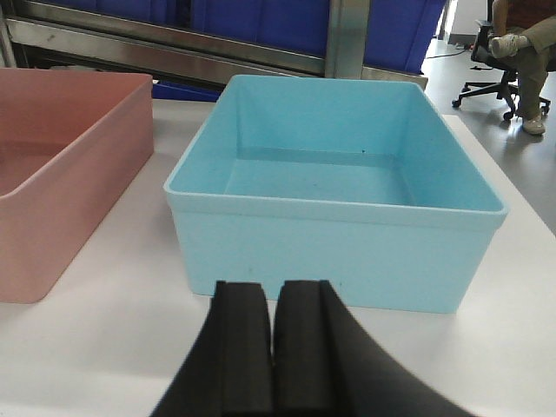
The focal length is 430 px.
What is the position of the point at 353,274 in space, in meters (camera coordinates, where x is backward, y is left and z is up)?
(-0.337, -0.059, -0.063)

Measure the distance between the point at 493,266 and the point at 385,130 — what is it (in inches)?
9.08

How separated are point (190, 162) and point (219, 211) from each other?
0.248 feet

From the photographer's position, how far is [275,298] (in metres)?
0.36

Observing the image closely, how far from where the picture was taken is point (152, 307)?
1.161ft

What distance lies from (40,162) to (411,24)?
2.032ft

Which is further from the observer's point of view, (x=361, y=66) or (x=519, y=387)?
(x=361, y=66)

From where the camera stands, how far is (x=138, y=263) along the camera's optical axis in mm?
401

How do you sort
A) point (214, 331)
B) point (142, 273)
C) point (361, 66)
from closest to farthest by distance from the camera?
point (214, 331) → point (142, 273) → point (361, 66)

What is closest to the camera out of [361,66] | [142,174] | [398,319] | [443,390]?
[443,390]

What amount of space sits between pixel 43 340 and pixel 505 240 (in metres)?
0.43

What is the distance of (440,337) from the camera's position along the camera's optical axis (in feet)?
1.11

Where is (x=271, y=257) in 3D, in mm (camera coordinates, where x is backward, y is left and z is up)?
(-335, 5, -49)

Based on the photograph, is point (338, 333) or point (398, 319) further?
point (398, 319)

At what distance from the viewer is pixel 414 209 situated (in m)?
0.29

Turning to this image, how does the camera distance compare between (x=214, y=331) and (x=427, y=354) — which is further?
(x=427, y=354)

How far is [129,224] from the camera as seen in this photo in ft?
1.49

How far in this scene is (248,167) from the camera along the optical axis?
0.56m

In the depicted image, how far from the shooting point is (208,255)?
0.34 m

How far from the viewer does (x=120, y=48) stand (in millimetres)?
754

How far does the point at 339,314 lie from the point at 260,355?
0.070ft

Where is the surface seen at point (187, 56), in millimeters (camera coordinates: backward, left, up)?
(-759, 160, 242)

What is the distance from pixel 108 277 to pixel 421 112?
0.38 m
